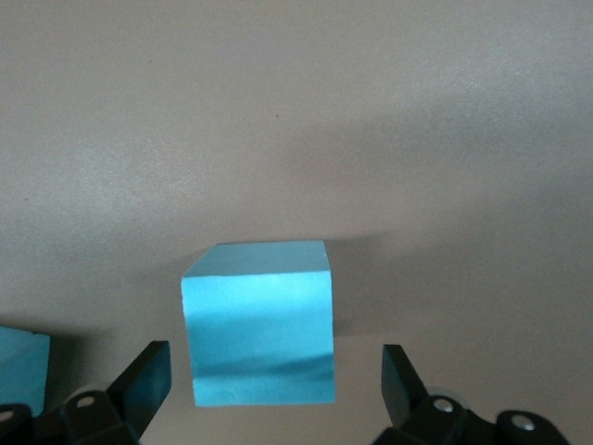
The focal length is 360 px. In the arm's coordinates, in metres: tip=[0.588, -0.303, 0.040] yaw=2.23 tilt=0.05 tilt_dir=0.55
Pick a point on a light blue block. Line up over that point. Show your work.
Light blue block: pixel (258, 297)
Going straight down, the gripper lands at: (276, 362)
Error right in the image ≈ -0.005 m
Error up in the image ≈ 0.036 m
Image right, in the arm's axes = (cos(yaw), sin(yaw)) = (cos(2.23), sin(2.23)) = (-0.612, 0.790)
Image up, in the arm's axes = (-sin(yaw), cos(yaw)) = (-0.790, -0.612)
Move = error right * image right + error up * image up = -0.005 * (-0.612, 0.790) + 0.036 * (-0.790, -0.612) = (-0.025, -0.026) m
Goal = tip + move = (0.588, -0.303) + (-0.025, -0.026) = (0.563, -0.329) m
Distance to move = sqrt((-0.025)^2 + (-0.026)^2) = 0.036 m
Already lined up (within 0.02 m)? 0.036 >= 0.02, so no
